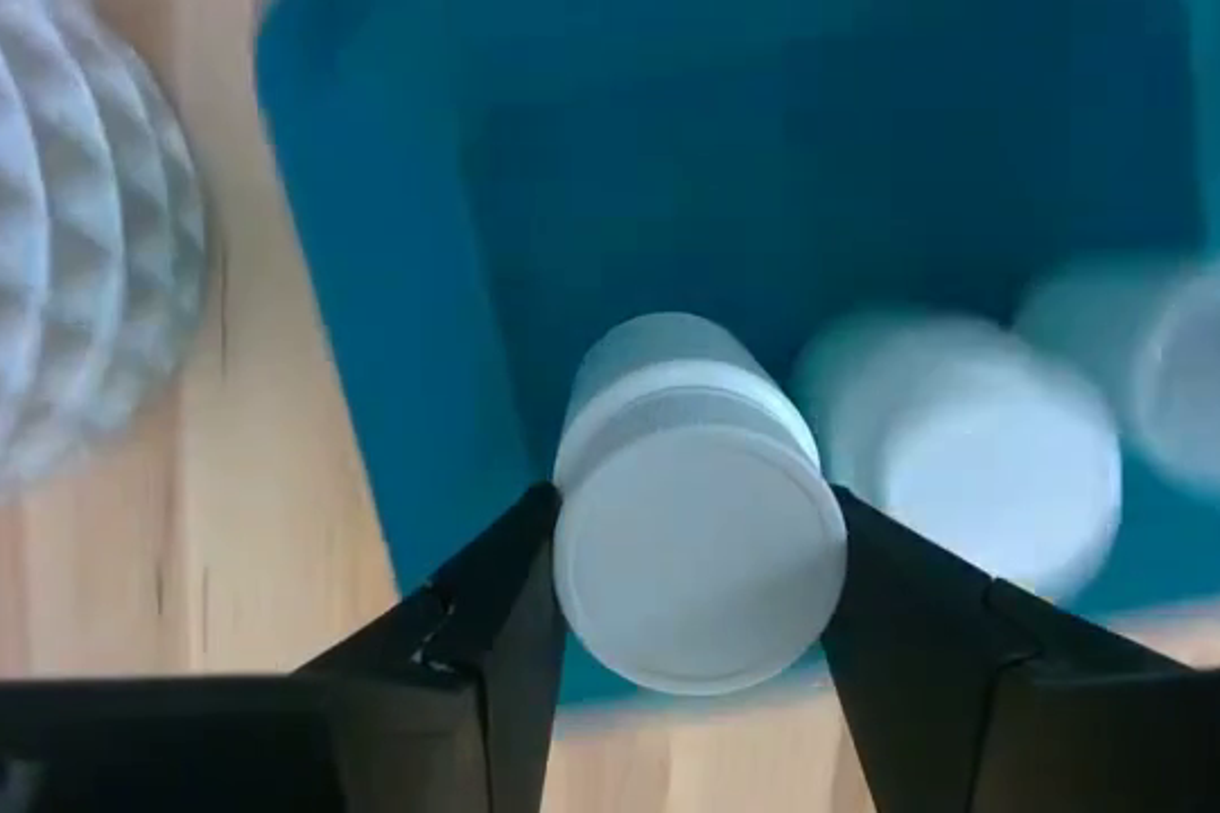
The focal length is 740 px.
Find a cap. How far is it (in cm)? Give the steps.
Location: (590, 488)
Edges: (699, 425), (699, 694)
Size in pixels = 694 - 425 = 269 px
Physical size ≈ 3.4 cm
Depth = focal length · physical size / size in pixels = 740 · 3.4 / 269 = 9.4 cm
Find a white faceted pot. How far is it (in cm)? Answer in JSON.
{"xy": [28, 249], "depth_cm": 12.2}
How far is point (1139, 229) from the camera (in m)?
0.17
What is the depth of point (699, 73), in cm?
16.7
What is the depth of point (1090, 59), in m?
0.16
